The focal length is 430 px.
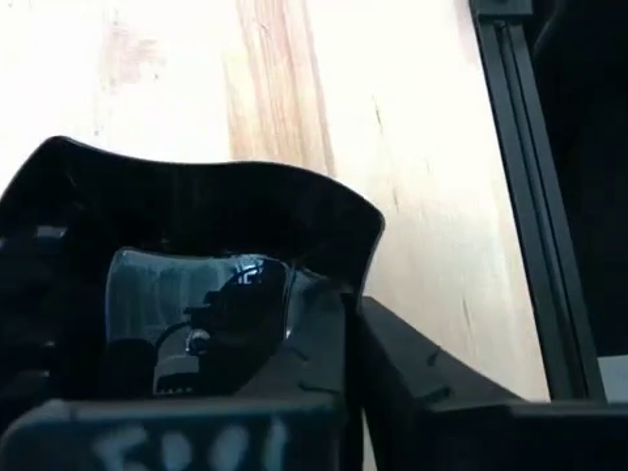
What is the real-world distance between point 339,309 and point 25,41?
16.4 cm

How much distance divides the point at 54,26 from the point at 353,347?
0.171m

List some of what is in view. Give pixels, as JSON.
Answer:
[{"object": "glossy black plate", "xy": [155, 314]}]

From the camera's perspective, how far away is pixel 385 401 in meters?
0.076

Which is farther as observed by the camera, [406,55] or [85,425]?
[406,55]

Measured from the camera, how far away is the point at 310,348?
7.4 cm

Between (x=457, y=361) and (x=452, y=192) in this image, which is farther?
(x=452, y=192)

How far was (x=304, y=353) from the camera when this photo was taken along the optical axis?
7.1 centimetres

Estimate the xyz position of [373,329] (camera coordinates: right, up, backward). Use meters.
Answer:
(0.012, -0.019, -0.084)

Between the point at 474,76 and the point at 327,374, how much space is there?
7.35 inches

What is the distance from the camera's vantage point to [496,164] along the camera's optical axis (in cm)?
19.7

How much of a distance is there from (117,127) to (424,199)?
0.130 metres

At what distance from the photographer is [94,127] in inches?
6.39

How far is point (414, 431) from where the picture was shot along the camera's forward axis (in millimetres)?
63

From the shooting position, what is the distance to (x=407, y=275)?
0.178 meters

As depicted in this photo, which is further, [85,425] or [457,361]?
[457,361]

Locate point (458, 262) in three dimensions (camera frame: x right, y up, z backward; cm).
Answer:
(6.3, -1.2, -18.3)

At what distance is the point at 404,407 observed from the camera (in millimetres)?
66
